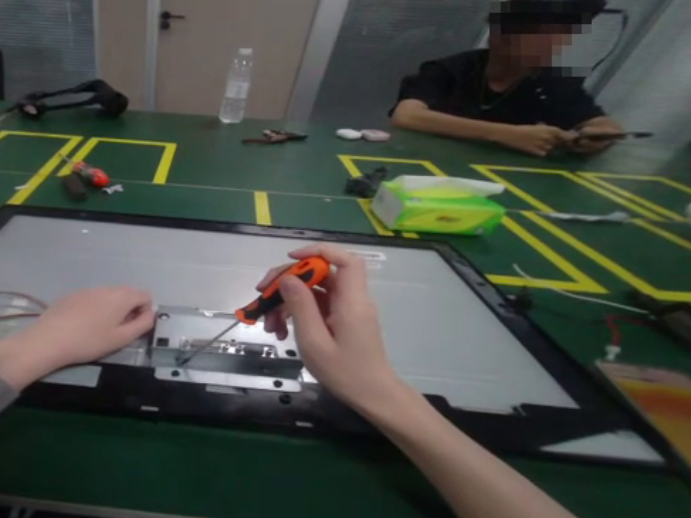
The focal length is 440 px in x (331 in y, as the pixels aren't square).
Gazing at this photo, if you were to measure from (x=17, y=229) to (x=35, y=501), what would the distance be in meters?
0.392

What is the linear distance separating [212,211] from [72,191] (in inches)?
8.90

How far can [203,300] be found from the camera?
0.414m

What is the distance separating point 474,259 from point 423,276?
0.103 metres

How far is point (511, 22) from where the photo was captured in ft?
4.800

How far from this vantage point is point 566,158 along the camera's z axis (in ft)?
4.601

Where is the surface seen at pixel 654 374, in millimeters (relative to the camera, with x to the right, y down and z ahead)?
(252, 136, 547)

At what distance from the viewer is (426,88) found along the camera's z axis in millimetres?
1673

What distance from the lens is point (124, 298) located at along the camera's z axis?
33.3cm

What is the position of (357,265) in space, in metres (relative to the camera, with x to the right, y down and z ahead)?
(0.005, 0.005, 0.307)

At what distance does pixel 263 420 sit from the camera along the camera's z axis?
0.329 m

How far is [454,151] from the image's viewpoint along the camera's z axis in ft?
4.139

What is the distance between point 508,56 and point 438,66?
0.177 m

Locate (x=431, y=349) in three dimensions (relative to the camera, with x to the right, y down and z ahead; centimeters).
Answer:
(7.0, 11.1, 48.0)

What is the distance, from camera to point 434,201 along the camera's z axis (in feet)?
2.324

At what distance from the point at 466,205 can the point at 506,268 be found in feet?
0.420

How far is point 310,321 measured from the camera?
29.8 centimetres
